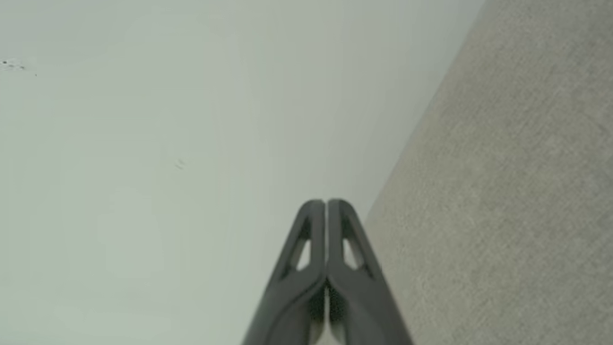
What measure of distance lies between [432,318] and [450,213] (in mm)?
70

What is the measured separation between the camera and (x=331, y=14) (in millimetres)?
574

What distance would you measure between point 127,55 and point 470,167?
498mm

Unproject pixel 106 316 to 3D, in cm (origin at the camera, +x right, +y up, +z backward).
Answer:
(-39.6, -28.6, -86.6)

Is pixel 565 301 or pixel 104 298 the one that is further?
pixel 104 298

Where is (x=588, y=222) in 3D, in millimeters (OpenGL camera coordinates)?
(119, -21, -179)

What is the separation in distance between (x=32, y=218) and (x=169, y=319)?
0.316 metres

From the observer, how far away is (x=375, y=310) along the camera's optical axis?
2.94 inches

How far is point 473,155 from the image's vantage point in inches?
11.19

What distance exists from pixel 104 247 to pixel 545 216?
29.52 inches

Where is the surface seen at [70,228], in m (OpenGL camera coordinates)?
(-0.403, -0.097, -0.756)

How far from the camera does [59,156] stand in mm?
685

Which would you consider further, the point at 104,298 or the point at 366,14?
the point at 104,298

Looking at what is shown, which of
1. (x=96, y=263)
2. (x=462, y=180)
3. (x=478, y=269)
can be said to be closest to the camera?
(x=478, y=269)

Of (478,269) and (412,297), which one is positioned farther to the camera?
(412,297)

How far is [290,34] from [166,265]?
0.474m

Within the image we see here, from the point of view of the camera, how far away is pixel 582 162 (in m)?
0.192

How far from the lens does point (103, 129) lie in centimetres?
66.1

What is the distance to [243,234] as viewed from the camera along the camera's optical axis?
2.504 ft

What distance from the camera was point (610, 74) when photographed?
19.2 centimetres

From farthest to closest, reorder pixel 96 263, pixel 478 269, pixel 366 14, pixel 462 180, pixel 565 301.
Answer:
1. pixel 96 263
2. pixel 366 14
3. pixel 462 180
4. pixel 478 269
5. pixel 565 301

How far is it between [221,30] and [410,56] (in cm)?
25.5

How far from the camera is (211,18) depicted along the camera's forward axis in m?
0.579
